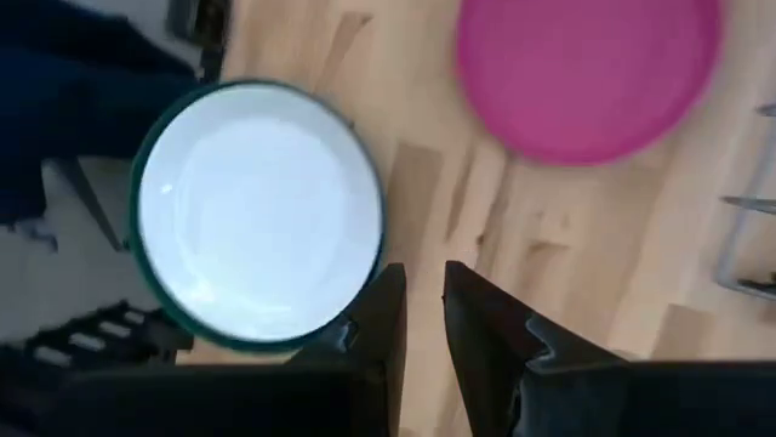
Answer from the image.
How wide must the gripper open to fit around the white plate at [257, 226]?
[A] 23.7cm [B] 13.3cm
A

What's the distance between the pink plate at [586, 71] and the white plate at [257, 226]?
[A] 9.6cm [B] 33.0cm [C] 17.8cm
B

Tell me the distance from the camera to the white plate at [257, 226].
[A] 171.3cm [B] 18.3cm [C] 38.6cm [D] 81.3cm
C

